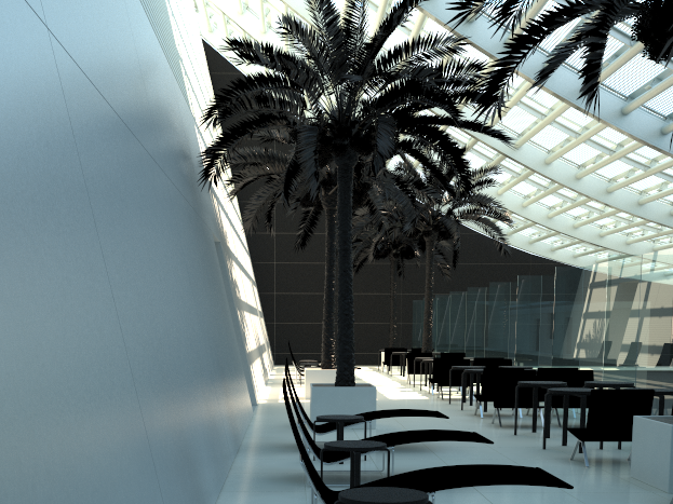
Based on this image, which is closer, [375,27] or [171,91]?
[171,91]

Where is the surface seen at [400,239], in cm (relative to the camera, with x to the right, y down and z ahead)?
(256, -47, 3907)

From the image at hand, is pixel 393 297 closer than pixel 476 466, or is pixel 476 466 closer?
pixel 476 466

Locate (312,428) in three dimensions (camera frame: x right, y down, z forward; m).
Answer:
(-0.29, 2.16, 11.51)

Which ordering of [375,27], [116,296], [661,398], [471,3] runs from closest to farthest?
[116,296], [471,3], [661,398], [375,27]

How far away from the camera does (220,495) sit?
8370 millimetres

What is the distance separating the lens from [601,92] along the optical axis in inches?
846

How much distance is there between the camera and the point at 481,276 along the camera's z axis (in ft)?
131

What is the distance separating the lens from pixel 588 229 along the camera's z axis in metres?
33.7

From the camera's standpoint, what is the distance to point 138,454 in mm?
5069

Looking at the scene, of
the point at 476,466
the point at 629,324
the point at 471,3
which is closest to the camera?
the point at 476,466

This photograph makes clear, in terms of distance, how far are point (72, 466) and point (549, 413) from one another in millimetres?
10531

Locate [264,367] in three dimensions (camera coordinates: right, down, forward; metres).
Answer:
(-2.07, 3.26, 26.91)

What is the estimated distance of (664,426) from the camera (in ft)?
29.3

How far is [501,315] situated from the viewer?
909 inches

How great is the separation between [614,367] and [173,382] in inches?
362

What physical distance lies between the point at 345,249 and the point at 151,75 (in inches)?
173

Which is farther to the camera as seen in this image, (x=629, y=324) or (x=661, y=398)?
(x=629, y=324)

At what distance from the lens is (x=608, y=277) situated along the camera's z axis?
14620mm

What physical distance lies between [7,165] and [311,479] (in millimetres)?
3324

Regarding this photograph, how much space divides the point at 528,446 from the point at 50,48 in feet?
28.5

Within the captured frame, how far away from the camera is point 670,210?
2759cm

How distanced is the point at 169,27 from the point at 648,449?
12352mm
